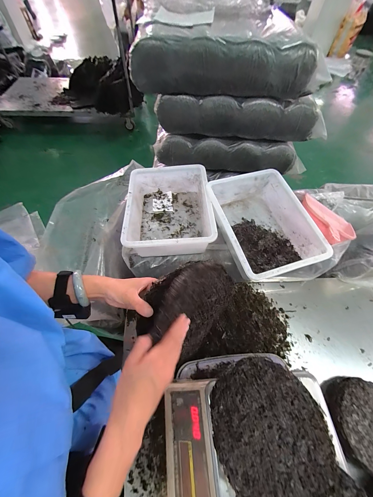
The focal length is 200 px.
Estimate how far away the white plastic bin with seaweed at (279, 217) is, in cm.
68.0
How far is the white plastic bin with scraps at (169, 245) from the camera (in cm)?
71.5
